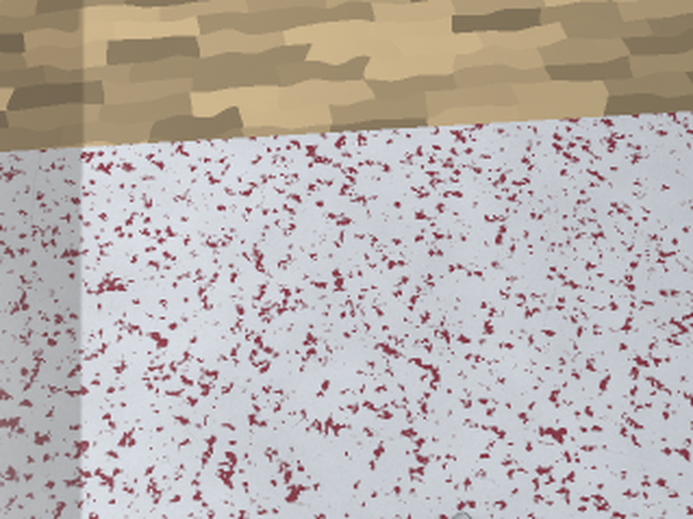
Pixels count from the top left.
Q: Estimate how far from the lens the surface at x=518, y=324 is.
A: 270 millimeters
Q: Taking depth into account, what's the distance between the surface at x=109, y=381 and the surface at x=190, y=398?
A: 21 millimeters
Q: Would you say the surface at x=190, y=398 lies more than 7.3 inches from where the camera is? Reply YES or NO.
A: YES
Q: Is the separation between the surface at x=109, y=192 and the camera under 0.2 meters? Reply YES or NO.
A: NO
